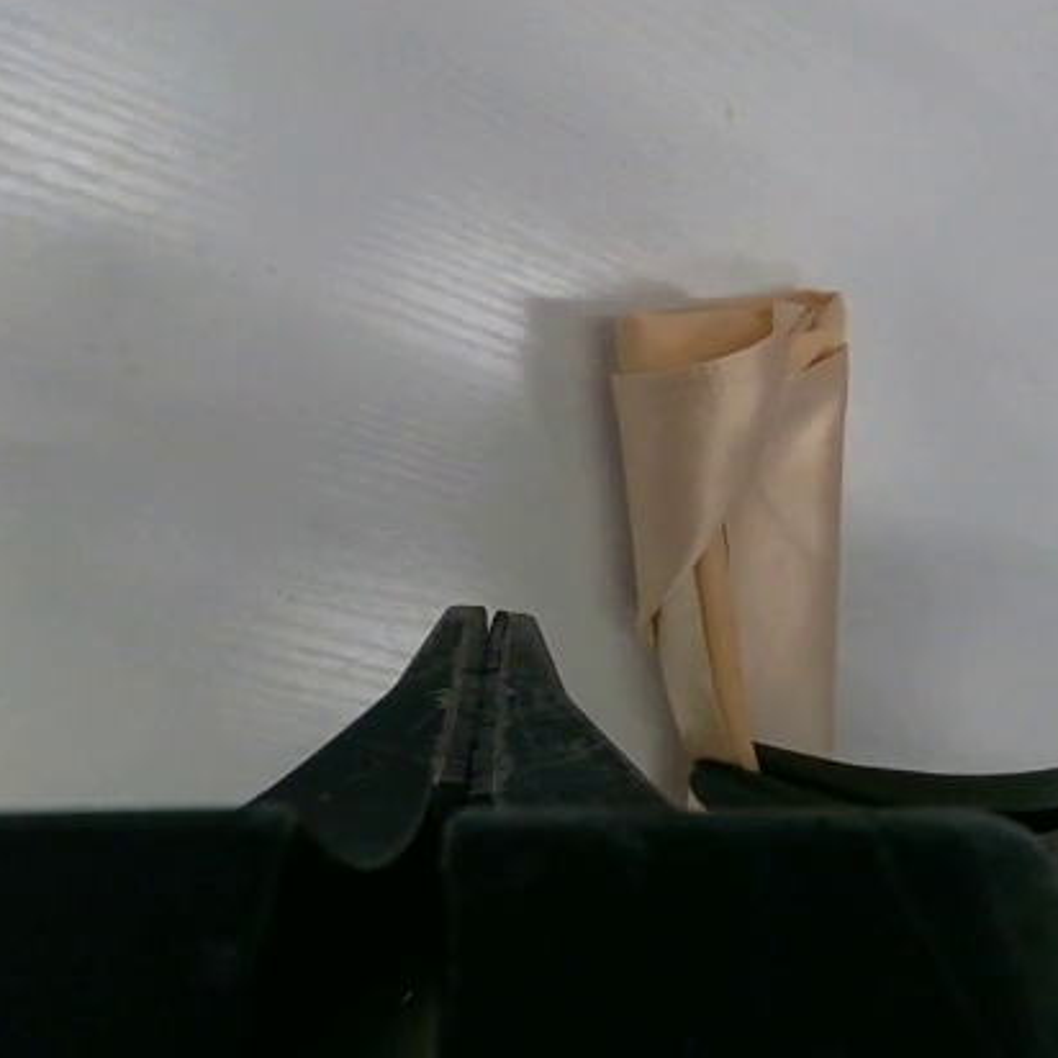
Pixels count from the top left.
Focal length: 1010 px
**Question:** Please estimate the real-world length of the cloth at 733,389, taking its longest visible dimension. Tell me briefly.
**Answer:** 12.5 centimetres or so.

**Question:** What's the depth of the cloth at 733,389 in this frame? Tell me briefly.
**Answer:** It's roughly 25.2 centimetres from the lens.

